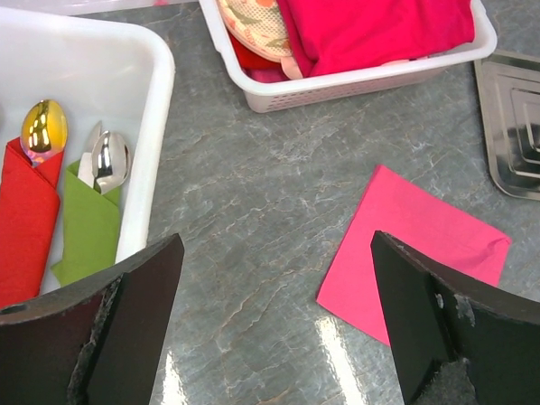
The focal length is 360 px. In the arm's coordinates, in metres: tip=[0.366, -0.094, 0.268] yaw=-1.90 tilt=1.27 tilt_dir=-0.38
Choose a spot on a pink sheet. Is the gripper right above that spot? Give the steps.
Pink sheet: at (358, 24)
Going straight down, the gripper lands at: (242, 302)
Offset right in the picture ≈ 0.111 m
Offset up in the picture ≈ 0.284 m
Picture right, in the arm's axes = (cos(yaw), sin(yaw)) = (cos(-1.90), sin(-1.90)) = (-0.323, -0.946)
Picture up, in the arm's axes = (-sin(yaw), cos(yaw)) = (0.946, -0.323)
Move = offset right × picture right + offset up × picture up = 0.111 × (-0.323, -0.946) + 0.284 × (0.946, -0.323) = (0.233, -0.197) m
New position = tip + move = (0.366, -0.094) + (0.233, -0.197) = (0.599, -0.291) m
Distance to move = √(0.233² + (-0.197)²) = 0.305 m
Lined up (within 0.02 m)? 0.305 ≥ 0.02, so no
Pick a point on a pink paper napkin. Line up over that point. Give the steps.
Pink paper napkin: at (395, 206)
Going straight down, the gripper lands at: (242, 302)
Offset right in the picture ≈ 0.190 m
Offset up in the picture ≈ 0.120 m
Picture right, in the arm's axes = (cos(yaw), sin(yaw)) = (cos(-1.90), sin(-1.90)) = (-0.323, -0.946)
Picture up, in the arm's axes = (-sin(yaw), cos(yaw)) = (0.946, -0.323)
Move = offset right × picture right + offset up × picture up = 0.190 × (-0.323, -0.946) + 0.120 × (0.946, -0.323) = (0.052, -0.218) m
New position = tip + move = (0.366, -0.094) + (0.052, -0.218) = (0.418, -0.312) m
Distance to move = √(0.052² + (-0.218)²) = 0.224 m
Lined up before moving (within 0.02 m)? 0.224 ≥ 0.02, so no
